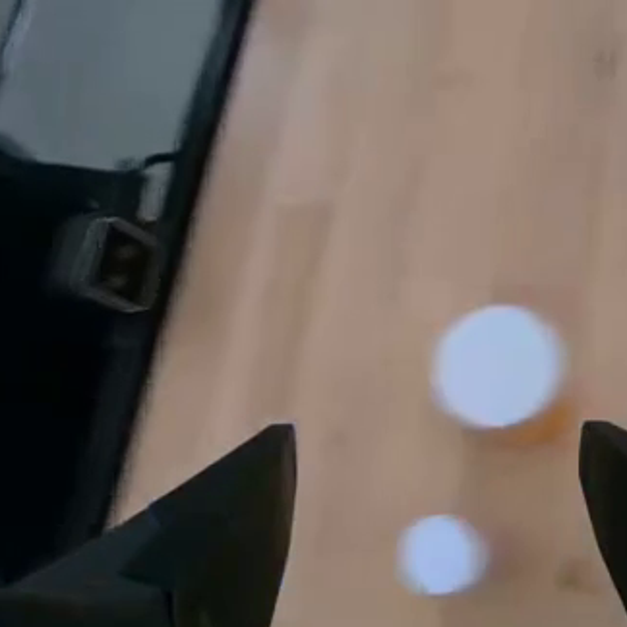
Prompt: I'm wondering whether the white cap seen at column 498, row 374 is less wide than 60 millimetres. Reply YES or NO.
Response: YES

Prompt: Tell me the distance from the camera to the white cap seen at column 498, row 374. Tell me briefly.
Response: Its depth is about 217 millimetres.

